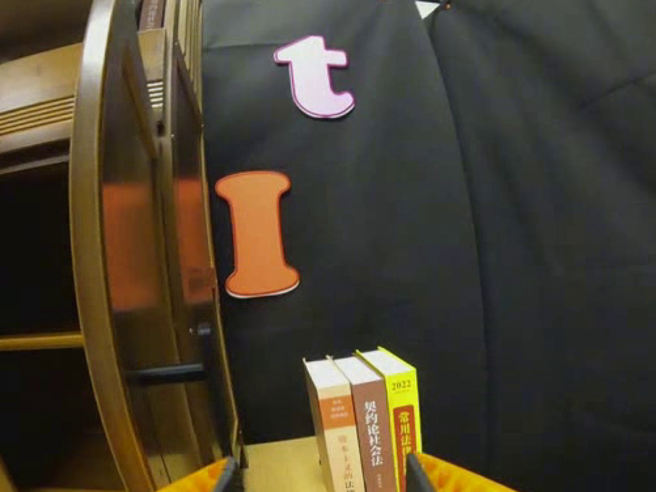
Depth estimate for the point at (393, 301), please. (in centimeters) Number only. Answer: 96.0
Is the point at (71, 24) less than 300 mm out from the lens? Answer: no
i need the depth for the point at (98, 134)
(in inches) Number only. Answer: 4.9
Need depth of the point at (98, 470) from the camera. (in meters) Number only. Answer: 0.506
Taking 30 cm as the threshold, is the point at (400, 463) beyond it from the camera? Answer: yes
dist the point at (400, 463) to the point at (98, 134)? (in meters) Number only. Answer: 0.522
